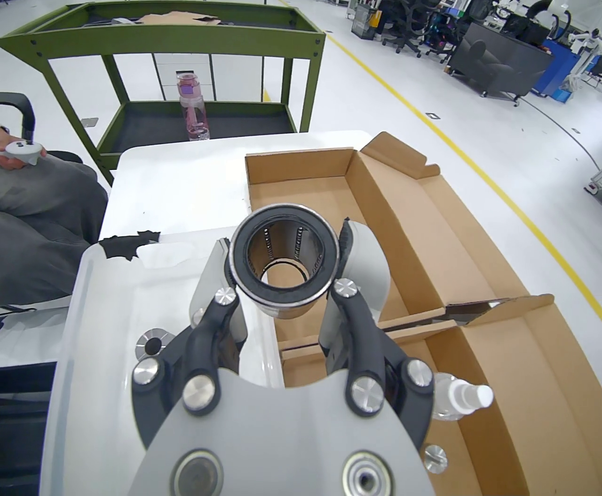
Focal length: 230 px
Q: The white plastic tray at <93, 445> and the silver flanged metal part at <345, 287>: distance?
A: The distance is about 14 inches.
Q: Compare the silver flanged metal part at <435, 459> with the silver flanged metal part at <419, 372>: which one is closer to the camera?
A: The silver flanged metal part at <419, 372> is in front.
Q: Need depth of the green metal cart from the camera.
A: Somewhere near 16 inches.
